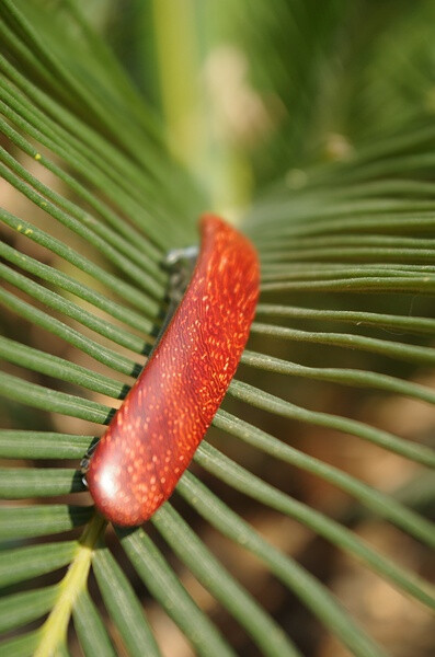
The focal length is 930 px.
Query: the point at (220, 317) further than 10 centimetres from cam
Reply YES or NO.
Result: YES
Query: What's the depth of the red wooden hair clip in this frame? Use a full sentence.
Result: Along the camera's viewing axis, the red wooden hair clip is 22.4 centimetres out.
Query: Range to the point at (76, 558)? Use a full sentence.
Result: The camera depth at the point at (76, 558) is 22.0 centimetres.
